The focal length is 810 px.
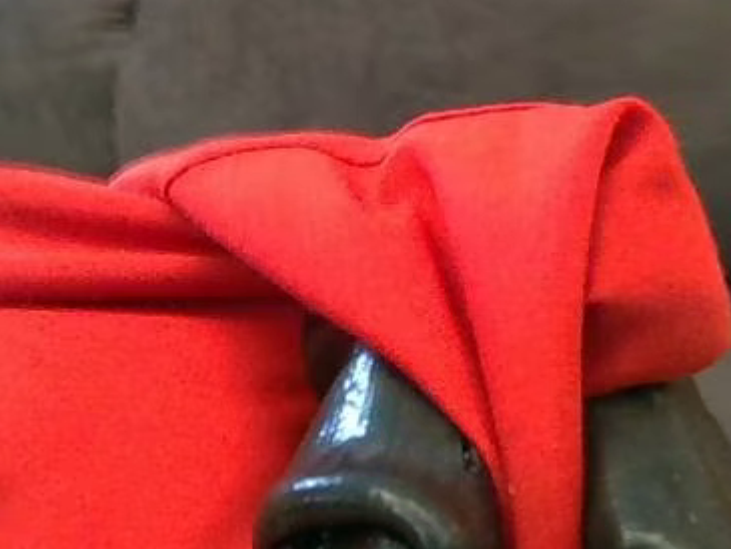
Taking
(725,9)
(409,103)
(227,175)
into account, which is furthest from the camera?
(409,103)

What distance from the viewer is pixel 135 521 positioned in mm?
88

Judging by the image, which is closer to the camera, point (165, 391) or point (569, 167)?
point (569, 167)

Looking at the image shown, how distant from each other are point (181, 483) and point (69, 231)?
0.037 m

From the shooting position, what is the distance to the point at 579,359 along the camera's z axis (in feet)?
0.206

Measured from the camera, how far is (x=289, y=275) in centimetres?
7.7

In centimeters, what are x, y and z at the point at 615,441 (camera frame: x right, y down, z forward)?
(1.9, 1.3, 6.3)

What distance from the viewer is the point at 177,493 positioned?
8.9 centimetres

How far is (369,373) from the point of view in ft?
0.216

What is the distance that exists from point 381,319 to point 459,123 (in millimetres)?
23

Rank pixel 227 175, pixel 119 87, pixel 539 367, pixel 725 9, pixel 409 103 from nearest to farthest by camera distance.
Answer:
1. pixel 539 367
2. pixel 227 175
3. pixel 725 9
4. pixel 409 103
5. pixel 119 87

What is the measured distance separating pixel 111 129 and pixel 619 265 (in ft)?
1.807

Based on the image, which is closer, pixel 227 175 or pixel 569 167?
pixel 569 167

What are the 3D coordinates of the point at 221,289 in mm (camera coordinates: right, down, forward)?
(-18, 2, 100)

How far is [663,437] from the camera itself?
6.2 centimetres

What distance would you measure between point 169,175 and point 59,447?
33 mm

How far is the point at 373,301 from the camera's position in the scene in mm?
68

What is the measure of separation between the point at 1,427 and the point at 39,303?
0.018m

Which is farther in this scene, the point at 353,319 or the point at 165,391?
the point at 165,391

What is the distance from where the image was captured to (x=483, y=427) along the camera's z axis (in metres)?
0.062

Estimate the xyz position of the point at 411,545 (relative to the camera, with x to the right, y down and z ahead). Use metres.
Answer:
(0.003, 0.018, 0.057)

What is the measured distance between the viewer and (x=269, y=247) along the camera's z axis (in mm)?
80

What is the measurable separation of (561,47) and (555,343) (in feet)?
1.238
